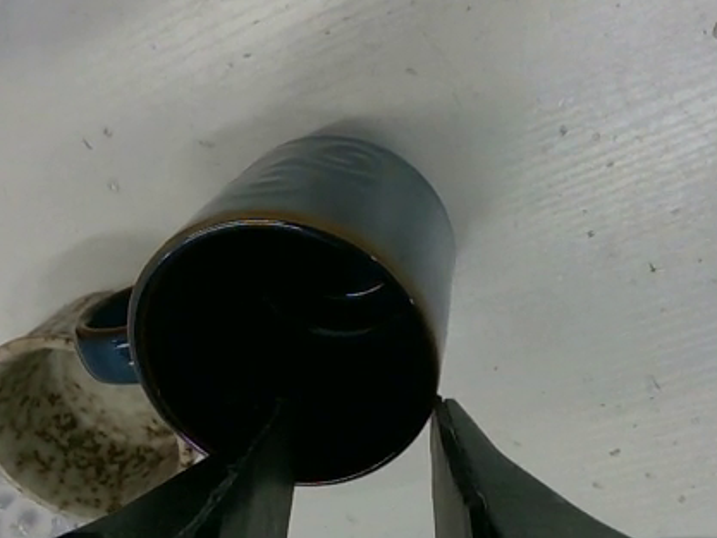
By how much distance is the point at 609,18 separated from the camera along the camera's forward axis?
0.168m

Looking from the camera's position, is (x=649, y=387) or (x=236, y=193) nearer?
(x=236, y=193)

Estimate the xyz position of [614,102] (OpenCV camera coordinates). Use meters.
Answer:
(0.067, -0.044, 0.176)

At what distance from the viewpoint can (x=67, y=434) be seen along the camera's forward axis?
0.237 m

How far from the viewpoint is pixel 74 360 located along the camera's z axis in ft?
0.775

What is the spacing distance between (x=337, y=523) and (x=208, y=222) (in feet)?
0.558

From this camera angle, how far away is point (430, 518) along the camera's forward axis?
0.804 ft

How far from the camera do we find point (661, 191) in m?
0.182

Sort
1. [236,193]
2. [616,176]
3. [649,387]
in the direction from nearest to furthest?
1. [236,193]
2. [616,176]
3. [649,387]

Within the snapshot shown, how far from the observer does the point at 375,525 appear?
9.92 inches

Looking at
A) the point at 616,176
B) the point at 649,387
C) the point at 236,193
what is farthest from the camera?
the point at 649,387

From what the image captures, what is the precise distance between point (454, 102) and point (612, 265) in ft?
0.216

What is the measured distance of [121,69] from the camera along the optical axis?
197 millimetres

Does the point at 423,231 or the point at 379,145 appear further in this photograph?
the point at 379,145

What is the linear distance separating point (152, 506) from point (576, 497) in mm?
184

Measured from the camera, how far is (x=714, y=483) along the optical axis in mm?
217

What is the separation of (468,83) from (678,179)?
2.48 inches

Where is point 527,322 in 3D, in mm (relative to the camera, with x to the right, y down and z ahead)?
(53, 17, 206)

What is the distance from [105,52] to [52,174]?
4.4 centimetres

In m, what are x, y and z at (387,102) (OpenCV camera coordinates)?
(0.008, -0.045, 0.187)

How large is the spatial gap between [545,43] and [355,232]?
8.8 cm

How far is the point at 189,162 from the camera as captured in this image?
0.205 meters

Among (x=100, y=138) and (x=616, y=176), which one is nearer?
(x=616, y=176)
